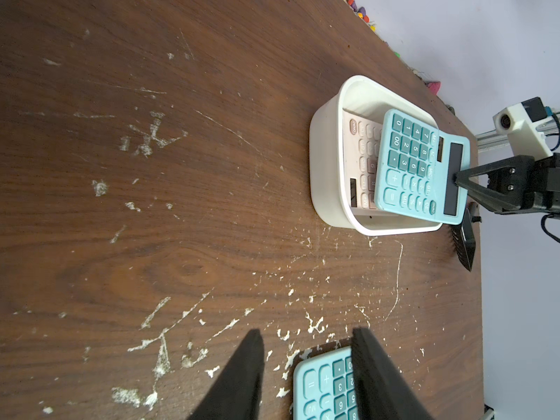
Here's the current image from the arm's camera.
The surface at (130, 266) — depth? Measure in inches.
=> approx. 7.4 in
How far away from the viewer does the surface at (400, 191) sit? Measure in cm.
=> approx. 27.7 cm
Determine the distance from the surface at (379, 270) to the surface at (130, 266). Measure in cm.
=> approx. 31.2 cm
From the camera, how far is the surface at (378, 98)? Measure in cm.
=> approx. 28.0 cm
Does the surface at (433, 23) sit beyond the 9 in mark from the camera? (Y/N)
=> Y
